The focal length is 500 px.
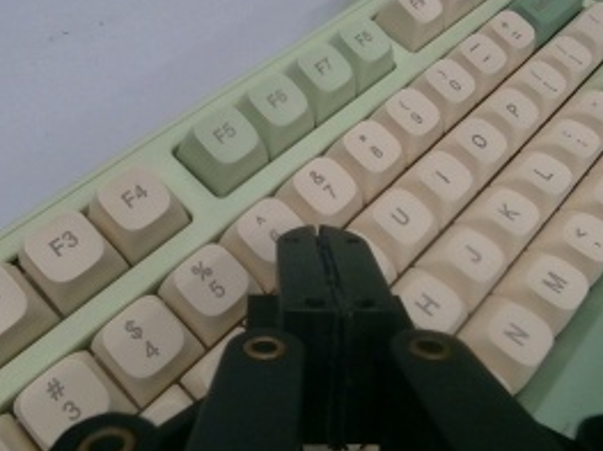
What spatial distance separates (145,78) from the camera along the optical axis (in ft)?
0.610

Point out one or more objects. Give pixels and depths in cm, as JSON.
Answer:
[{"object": "keyboard", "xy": [466, 195], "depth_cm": 13.9}]

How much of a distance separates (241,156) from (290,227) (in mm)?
23

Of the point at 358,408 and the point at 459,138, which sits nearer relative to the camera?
the point at 358,408

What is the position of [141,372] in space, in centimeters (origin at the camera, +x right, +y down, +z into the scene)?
(-3.2, 2.9, 9.7)

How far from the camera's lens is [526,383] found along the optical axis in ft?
0.385

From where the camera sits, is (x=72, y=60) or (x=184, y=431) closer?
(x=184, y=431)

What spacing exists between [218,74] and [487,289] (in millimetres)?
126

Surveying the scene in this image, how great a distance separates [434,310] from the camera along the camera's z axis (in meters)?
0.117

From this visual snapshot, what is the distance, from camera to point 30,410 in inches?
3.49

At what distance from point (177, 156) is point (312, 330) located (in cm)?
7.4

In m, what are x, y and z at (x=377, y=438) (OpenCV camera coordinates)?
(0.011, 0.033, 0.076)

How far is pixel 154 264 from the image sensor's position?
115 millimetres

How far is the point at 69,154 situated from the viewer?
163mm

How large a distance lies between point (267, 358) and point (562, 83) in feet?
0.478

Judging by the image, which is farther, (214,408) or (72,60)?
(72,60)

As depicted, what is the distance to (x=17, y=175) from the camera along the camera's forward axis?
156 millimetres

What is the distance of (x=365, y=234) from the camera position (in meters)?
0.124
